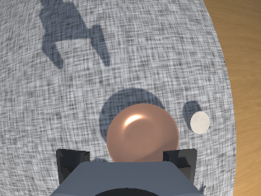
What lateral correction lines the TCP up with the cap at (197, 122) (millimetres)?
138 millimetres right.

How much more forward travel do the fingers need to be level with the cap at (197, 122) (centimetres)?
About 10.2 centimetres.

